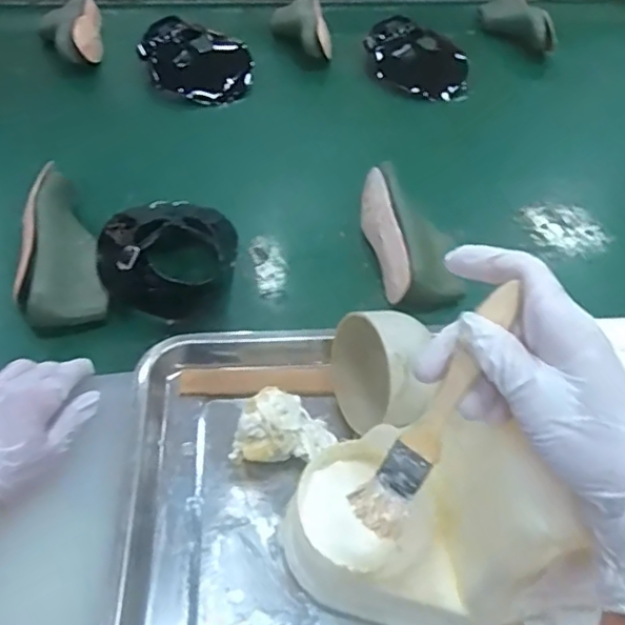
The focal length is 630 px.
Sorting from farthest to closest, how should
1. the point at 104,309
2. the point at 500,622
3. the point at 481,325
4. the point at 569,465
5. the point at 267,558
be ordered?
the point at 104,309 → the point at 267,558 → the point at 500,622 → the point at 481,325 → the point at 569,465

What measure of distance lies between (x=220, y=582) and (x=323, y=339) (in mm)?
200

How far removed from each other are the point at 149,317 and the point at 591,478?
456 millimetres

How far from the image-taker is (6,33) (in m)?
1.096

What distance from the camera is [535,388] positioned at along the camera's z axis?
10.83 inches

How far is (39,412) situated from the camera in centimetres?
46.0

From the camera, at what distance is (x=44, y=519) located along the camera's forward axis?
0.449 metres

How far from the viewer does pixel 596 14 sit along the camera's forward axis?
3.932ft

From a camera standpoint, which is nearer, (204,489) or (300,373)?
(204,489)

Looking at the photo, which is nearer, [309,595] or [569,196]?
[309,595]

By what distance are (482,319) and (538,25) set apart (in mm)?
897

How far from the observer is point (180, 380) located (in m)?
0.520

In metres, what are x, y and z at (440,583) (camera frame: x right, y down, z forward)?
(0.075, 0.155, 0.383)

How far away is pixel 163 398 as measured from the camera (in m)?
0.509

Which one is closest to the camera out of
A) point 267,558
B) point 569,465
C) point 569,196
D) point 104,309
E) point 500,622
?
point 569,465

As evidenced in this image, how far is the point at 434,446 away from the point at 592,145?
0.757m

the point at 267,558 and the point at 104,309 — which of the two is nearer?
the point at 267,558

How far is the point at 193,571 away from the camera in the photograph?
1.416 ft

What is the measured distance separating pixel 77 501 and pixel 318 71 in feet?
2.477

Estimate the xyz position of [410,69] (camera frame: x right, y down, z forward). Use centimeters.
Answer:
(15.6, -38.5, 95.2)

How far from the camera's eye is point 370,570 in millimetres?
377

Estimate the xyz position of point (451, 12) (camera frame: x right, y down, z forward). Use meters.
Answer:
(0.279, -0.602, 1.191)

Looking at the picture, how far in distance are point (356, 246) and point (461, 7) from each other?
0.753 meters
